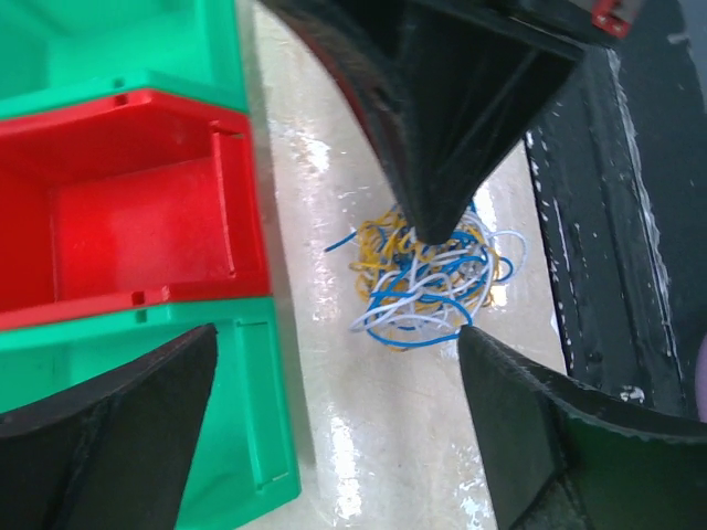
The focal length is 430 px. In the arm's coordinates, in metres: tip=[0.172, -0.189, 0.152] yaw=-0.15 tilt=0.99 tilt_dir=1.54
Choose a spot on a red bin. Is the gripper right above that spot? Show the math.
Red bin: at (128, 201)
Going straight down, the gripper lands at: (379, 334)
Error right in the picture ≈ -0.183 m
Error up in the picture ≈ 0.094 m
Picture right, in the arm's axes = (cos(yaw), sin(yaw)) = (cos(-0.15), sin(-0.15)) = (0.989, -0.149)
Picture up, in the arm's axes = (-sin(yaw), cos(yaw)) = (0.149, 0.989)
Move = error right * picture right + error up * picture up = -0.183 * (0.989, -0.149) + 0.094 * (0.149, 0.989) = (-0.167, 0.120) m
New position = tip + move = (0.172, -0.189) + (-0.167, 0.120) = (0.005, -0.069) m
Distance to move = sqrt((-0.167)^2 + 0.120^2) = 0.206 m
Lined up (within 0.02 m)? 0.206 >= 0.02, so no
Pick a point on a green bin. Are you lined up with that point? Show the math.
Green bin: at (234, 496)
Going straight down, the gripper lands at: (379, 334)
Error right in the picture ≈ -0.077 m
Error up in the picture ≈ -0.091 m
Picture right, in the arm's axes = (cos(yaw), sin(yaw)) = (cos(-0.15), sin(-0.15)) = (0.989, -0.149)
Picture up, in the arm's axes = (-sin(yaw), cos(yaw)) = (0.149, 0.989)
Move = error right * picture right + error up * picture up = -0.077 * (0.989, -0.149) + (-0.091) * (0.149, 0.989) = (-0.090, -0.079) m
New position = tip + move = (0.172, -0.189) + (-0.090, -0.079) = (0.082, -0.268) m
Distance to move = sqrt((-0.090)^2 + (-0.079)^2) = 0.120 m
Lined up (within 0.02 m)? 0.120 >= 0.02, so no
